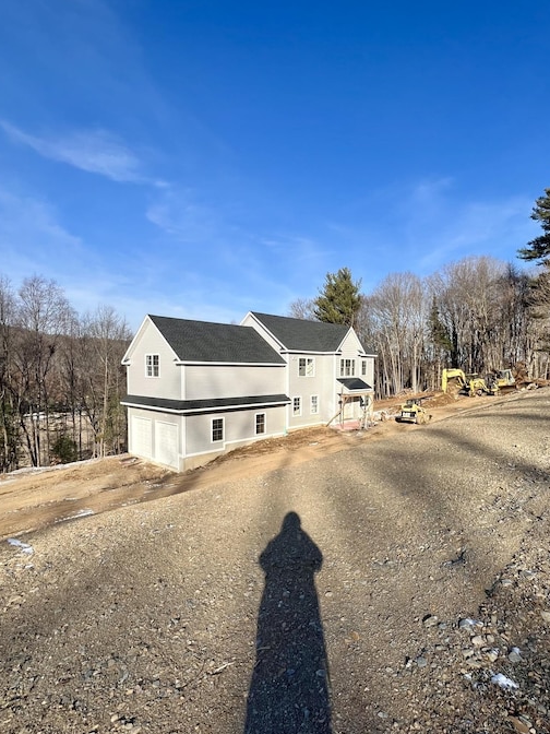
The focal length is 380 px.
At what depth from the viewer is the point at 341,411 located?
25.5 metres

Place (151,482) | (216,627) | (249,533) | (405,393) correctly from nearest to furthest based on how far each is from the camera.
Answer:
(216,627) → (249,533) → (151,482) → (405,393)

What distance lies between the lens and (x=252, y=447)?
21.0 meters

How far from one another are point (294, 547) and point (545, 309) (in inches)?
1347

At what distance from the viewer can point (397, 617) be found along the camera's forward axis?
14.7ft

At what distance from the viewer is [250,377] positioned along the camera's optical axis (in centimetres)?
2220

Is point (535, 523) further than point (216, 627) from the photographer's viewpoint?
Yes

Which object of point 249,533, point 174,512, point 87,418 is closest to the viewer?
point 249,533

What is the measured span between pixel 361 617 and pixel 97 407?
110 feet

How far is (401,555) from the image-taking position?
6035mm

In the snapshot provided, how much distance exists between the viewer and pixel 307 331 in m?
28.1

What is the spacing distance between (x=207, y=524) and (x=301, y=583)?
3.23 meters

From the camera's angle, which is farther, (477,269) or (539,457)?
(477,269)

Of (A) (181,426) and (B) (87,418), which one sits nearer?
(A) (181,426)

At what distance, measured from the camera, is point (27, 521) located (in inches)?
510

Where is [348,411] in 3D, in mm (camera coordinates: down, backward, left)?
(3417, -27841, -5581)

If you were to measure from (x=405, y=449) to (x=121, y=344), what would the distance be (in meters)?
31.7

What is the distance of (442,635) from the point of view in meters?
4.01

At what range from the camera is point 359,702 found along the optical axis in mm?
3361

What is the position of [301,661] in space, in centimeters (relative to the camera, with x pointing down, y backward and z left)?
(327, -403, -30)

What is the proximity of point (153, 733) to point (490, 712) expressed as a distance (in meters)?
2.99

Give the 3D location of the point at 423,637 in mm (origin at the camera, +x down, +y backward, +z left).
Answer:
(3068, -4027, -1691)

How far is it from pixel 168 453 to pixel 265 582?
15.2 metres
